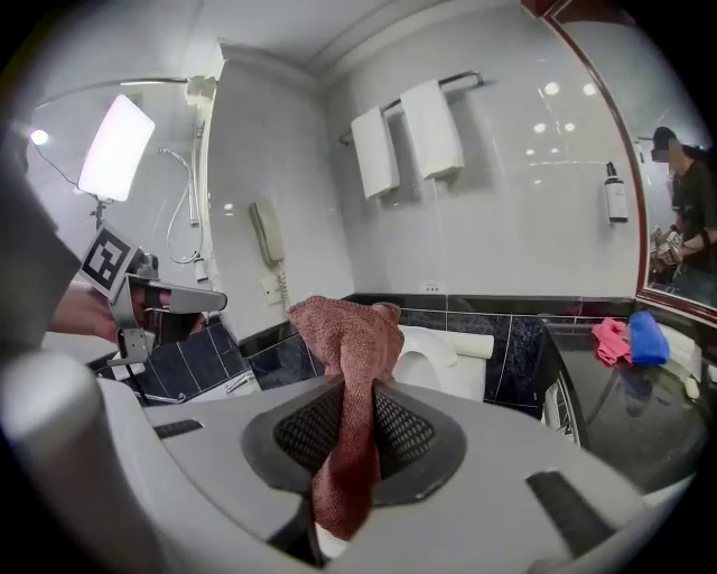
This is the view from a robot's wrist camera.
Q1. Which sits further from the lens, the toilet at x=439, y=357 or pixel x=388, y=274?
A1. pixel x=388, y=274

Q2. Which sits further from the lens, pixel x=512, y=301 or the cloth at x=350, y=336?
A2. pixel x=512, y=301

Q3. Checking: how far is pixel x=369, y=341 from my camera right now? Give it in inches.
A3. approx. 4.1 inches

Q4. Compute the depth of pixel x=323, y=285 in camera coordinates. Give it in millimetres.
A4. approx. 729 millimetres

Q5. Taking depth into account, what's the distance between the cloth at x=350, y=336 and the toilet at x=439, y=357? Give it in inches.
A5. approx. 16.6 inches

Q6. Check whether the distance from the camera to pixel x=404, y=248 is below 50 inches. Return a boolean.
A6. true

